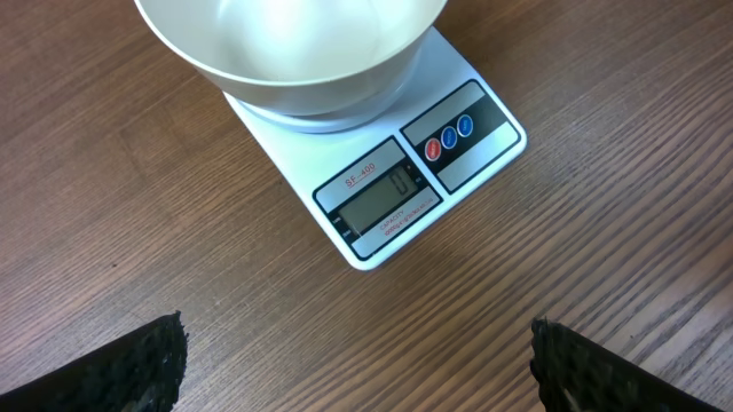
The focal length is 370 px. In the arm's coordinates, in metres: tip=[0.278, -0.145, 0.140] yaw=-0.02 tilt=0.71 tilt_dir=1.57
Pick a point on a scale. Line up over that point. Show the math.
Scale: at (383, 161)
Where the gripper would land: (368, 318)
Offset right in the picture ≈ 0.009 m
Offset up in the picture ≈ 0.100 m
Picture right, in the arm's axes = (cos(yaw), sin(yaw)) = (cos(-0.02), sin(-0.02)) = (1.000, -0.020)
Picture up, in the arm's axes = (-sin(yaw), cos(yaw)) = (0.020, 1.000)
Move = offset right × picture right + offset up × picture up = 0.009 × (1.000, -0.020) + 0.100 × (0.020, 1.000) = (0.011, 0.100) m
New position = tip + move = (0.278, -0.145) + (0.011, 0.100) = (0.289, -0.045) m
Length of the move = √(0.011² + 0.100²) = 0.101 m
Lined up already (within 0.02 m)? 0.101 ≥ 0.02, so no
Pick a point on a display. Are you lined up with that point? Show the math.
Display: at (395, 187)
Where the gripper would land: (368, 318)
Offset right in the picture ≈ 0.017 m
Offset up in the picture ≈ 0.084 m
Picture right, in the arm's axes = (cos(yaw), sin(yaw)) = (cos(-0.02), sin(-0.02)) = (1.000, -0.020)
Picture up, in the arm's axes = (-sin(yaw), cos(yaw)) = (0.020, 1.000)
Move = offset right × picture right + offset up × picture up = 0.017 × (1.000, -0.020) + 0.084 × (0.020, 1.000) = (0.019, 0.084) m
New position = tip + move = (0.278, -0.145) + (0.019, 0.084) = (0.297, -0.061) m
Length of the move = √(0.019² + 0.084²) = 0.086 m
Lined up (within 0.02 m)? 0.086 ≥ 0.02, so no
